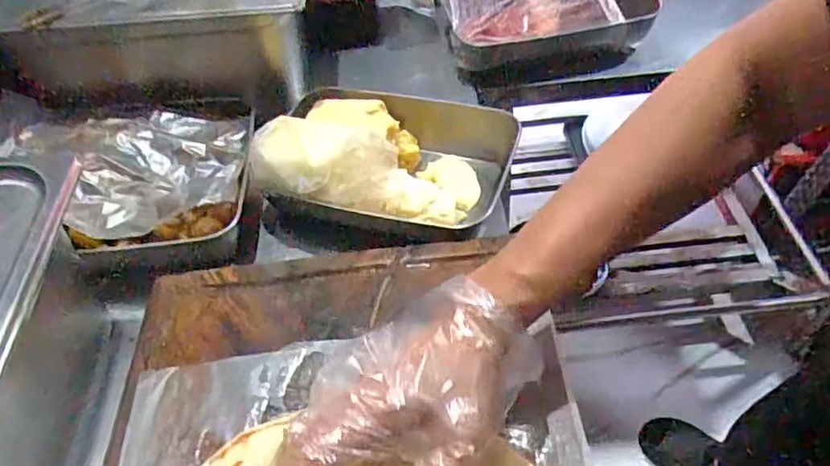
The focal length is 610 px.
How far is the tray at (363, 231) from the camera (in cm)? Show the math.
Opposite edges: (263, 194), (502, 192)
True size ≈ 21.9 cm
Size in the image = √((502 - 263)² + (194 - 192)²) = 239 px
Depth = focal length × true size / size in the image = 610 × 21.9 / 239 = 55.9 cm
